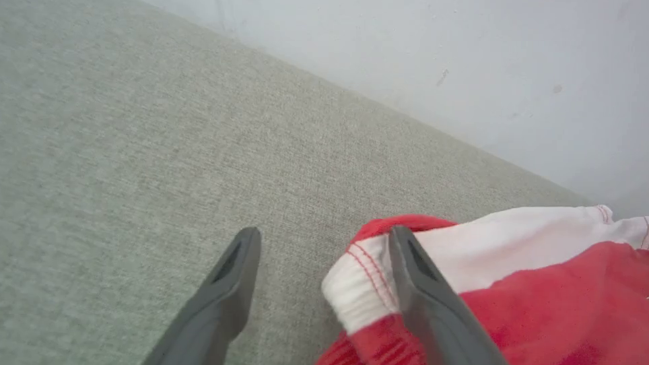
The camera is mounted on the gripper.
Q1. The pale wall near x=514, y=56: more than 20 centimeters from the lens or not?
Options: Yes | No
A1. Yes

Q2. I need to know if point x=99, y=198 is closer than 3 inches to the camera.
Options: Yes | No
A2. No

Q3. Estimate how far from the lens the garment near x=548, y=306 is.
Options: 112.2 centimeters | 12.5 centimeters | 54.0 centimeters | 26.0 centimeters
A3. 12.5 centimeters

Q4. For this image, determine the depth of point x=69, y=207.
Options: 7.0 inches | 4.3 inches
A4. 4.3 inches

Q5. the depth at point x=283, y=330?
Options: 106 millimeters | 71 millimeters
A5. 106 millimeters

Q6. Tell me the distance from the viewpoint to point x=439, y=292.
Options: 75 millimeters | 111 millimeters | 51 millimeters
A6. 75 millimeters

